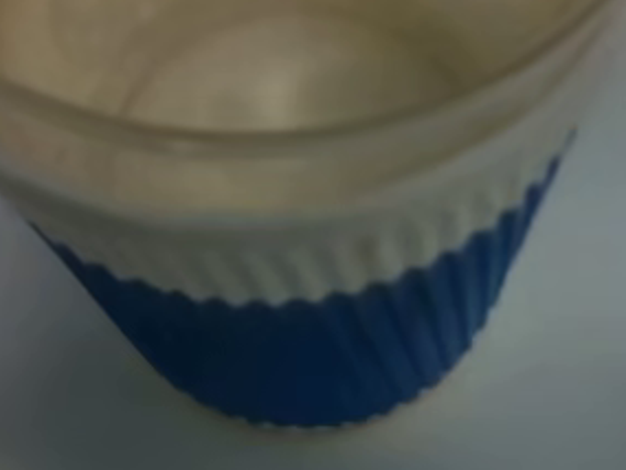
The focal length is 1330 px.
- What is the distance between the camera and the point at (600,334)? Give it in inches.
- 7.1 in.
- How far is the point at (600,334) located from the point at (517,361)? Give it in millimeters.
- 12 mm.
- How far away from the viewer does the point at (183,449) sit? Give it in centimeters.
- 18.0 cm.
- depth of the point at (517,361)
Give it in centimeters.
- 18.0 cm.
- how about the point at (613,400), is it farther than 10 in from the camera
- No.
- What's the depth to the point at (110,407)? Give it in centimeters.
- 18.3 cm.
